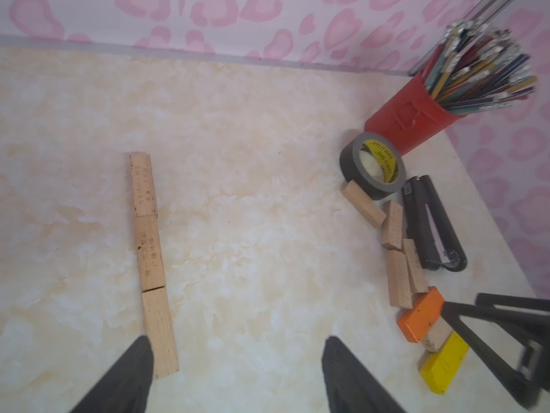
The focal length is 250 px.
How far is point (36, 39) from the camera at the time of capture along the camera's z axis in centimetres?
29.5

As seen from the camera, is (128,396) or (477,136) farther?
(477,136)

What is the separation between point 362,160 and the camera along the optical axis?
460mm

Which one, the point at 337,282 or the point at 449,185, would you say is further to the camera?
the point at 449,185

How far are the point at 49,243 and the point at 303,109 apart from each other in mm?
402

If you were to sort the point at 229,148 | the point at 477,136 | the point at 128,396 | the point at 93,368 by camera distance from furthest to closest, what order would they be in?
the point at 477,136 → the point at 229,148 → the point at 93,368 → the point at 128,396

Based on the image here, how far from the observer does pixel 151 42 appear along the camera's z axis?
1.234 feet

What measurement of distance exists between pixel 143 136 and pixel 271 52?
0.987 ft

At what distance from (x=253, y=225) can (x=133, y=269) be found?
0.150m

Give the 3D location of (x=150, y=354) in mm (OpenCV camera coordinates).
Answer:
(-45, 50, 86)

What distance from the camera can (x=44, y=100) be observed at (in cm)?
26.9

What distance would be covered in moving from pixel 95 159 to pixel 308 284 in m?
0.299

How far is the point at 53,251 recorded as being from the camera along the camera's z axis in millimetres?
225

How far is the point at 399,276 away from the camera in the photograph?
38.6cm

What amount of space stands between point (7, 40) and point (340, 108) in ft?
1.655

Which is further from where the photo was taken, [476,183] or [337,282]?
[476,183]

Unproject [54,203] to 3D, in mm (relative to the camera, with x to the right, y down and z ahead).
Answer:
(-235, -3, 238)

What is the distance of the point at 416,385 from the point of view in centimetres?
35.2

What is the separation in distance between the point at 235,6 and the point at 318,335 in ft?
1.484

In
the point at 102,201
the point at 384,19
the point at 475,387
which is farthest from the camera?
the point at 384,19

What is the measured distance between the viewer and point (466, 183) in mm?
562

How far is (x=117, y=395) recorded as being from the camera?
0.064m

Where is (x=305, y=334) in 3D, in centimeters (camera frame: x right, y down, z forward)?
(3.4, 14.2, 31.1)
